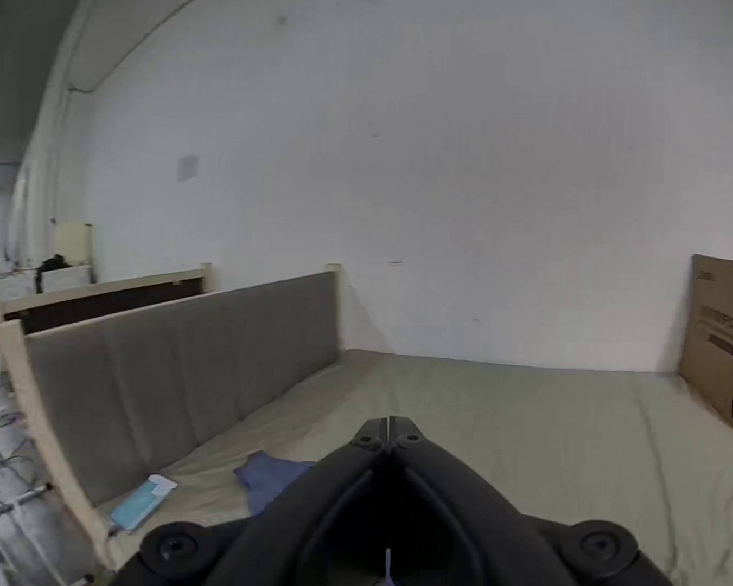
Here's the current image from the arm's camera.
- distance the surface at <550, 214> and the surface at <655, 322>
Use a full sentence.
- The straight-line distance between the surface at <550, 214> and the surface at <655, 322> is 0.629 meters.
- Now determine: the surface at <276, 57> or the surface at <655, 322>, which is farther from the camera? Use a full sentence.
- Out of the surface at <276, 57> and the surface at <655, 322>, the one further from the camera is the surface at <276, 57>.
- Checking: how far is the surface at <335, 161> from my camera right now? Use a full sentence.
- Along the camera's viewing axis, the surface at <335, 161> is 1.276 meters out.
- Give the depth of the surface at <379, 154> relative to the camera. Use a full sentence.
- In this image, the depth of the surface at <379, 154> is roughly 1.196 meters.
- Check whether the surface at <318, 90> lies at a greater depth than the surface at <550, 214>. Reply YES or NO.
- YES
